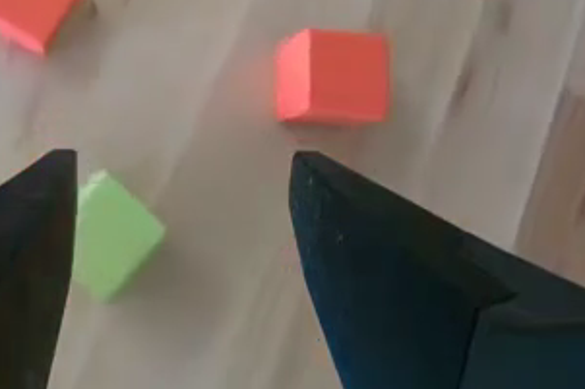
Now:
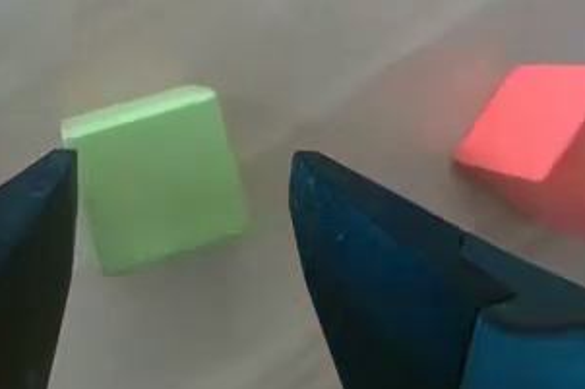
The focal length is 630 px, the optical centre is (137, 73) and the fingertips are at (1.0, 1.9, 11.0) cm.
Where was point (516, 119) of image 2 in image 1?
[290, 79]
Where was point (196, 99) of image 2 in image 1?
[99, 180]
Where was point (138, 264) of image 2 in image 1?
[119, 284]
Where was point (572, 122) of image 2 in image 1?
[306, 69]
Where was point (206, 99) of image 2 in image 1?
[103, 178]
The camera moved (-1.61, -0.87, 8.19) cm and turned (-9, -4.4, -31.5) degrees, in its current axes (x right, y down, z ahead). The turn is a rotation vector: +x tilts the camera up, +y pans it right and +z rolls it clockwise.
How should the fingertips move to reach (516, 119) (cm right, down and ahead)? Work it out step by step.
Match in image 1: (290, 79)
Lens distortion: small
Corrected for the turn = (290, 79) rotated by (9, 4.4, 31.5) degrees = (340, 78)
Disparity in x = 340 - 516 = -176 px
Pixels from centre = 340 - 137 = 203 px
Depth = (focal length · move right - pixels from centre · move ahead) / disparity = (630 · (-1.61) - 203 · 8.19) / (-176) = (-1014.3 - 1662.57) / (-176) = -2676.87 / (-176) = 15.2 cm
Right of the camera = (x - centre x) · depth / focal length = (516 - 137) · 15.2 / 630 = 9.1 cm
Down from the camera = (y - centre y) · depth / focal length = (119 - 73) · 15.2 / 630 = 1.1 cm
From the fingertips = (right, down, depth) - fingertips = (9.1, 1.1, 15.2) - (1.0, 1.9, 11.0) = (8.1, -0.8, 4.2) cm
Between the fingers? no
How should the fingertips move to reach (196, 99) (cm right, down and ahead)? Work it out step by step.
Match in image 1: (99, 180)
Lens distortion: small
Corrected for the turn = (99, 180) rotated by (9, 4.4, 31.5) degrees = (122, 63)
Disparity in x = 122 - 196 = -74 px
Pixels from centre = 122 - 137 = -15 px
Depth = (focal length · move right - pixels from centre · move ahead) / disparity = (630 · (-1.61) - (-15) · 8.19) / (-74) = (-1014.3 - (-122.85)) / (-74) = -891.45 / (-74) = 12.0 cm
Right of the camera = (x - centre x) · depth / focal length = (196 - 137) · 12.0 / 630 = 1.1 cm
Down from the camera = (y - centre y) · depth / focal length = (99 - 73) · 12.0 / 630 = 0.5 cm
From the fingertips = (right, down, depth) - fingertips = (1.1, 0.5, 12.0) - (1.0, 1.9, 11.0) = (0.1, -1.4, 1.0) cm
Between the fingers? maybe
